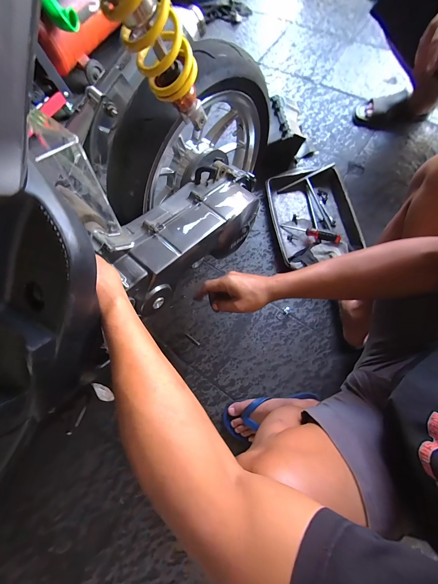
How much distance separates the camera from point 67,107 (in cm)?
102.5

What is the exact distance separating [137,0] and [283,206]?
0.669 metres

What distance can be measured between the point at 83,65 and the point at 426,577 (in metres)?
1.599

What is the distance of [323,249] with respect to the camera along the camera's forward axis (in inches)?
27.97

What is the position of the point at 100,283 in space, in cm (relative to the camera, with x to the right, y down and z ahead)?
(-15.0, -1.1, 30.4)

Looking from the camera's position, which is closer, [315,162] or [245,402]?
[245,402]

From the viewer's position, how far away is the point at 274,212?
80.9 cm

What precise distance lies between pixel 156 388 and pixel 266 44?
144.1 cm

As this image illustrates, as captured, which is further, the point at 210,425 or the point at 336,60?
the point at 336,60

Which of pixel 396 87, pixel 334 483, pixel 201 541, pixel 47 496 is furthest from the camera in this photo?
pixel 396 87

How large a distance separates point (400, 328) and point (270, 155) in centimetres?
65.8

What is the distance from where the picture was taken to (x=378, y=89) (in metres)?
0.884

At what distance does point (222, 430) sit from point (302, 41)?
1511 mm

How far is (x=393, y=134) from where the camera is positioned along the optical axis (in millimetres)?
848

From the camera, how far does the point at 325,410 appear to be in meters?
0.378

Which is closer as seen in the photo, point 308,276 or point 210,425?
point 210,425

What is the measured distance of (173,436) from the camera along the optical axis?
8.48 inches

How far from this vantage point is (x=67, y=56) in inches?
38.31

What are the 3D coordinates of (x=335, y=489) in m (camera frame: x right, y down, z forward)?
(0.121, 0.205, 0.250)

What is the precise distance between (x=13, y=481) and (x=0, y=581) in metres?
0.237

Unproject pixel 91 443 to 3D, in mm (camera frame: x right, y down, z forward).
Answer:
(-365, 433, 689)

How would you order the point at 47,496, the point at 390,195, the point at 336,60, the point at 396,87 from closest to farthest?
the point at 47,496 < the point at 390,195 < the point at 396,87 < the point at 336,60

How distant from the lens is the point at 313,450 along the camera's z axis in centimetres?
28.0
